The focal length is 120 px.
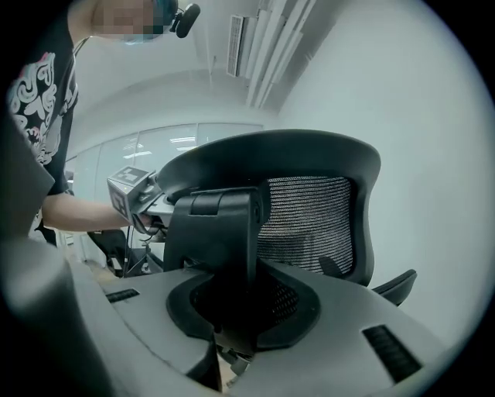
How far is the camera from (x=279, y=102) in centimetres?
168.6

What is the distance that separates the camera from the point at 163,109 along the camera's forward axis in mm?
1471

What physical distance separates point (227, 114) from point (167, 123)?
1005 mm

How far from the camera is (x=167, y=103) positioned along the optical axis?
1.480 m

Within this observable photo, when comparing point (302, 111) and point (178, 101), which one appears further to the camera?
point (178, 101)

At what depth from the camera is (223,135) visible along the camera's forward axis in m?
1.661

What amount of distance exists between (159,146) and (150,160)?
24.9 cm

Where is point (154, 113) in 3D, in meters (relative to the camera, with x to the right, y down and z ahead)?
(-1.620, -1.440, 1.439)

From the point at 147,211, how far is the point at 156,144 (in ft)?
6.689

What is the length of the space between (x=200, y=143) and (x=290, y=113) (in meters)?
1.404

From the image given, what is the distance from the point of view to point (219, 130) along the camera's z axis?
1655mm

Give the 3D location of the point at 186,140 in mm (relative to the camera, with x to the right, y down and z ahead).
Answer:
(-942, -865, 1557)

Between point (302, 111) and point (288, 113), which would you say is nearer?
point (302, 111)

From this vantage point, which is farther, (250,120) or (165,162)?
(250,120)

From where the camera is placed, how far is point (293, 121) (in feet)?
4.537

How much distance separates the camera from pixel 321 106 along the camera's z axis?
34.21 inches

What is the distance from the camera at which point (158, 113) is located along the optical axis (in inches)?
57.39
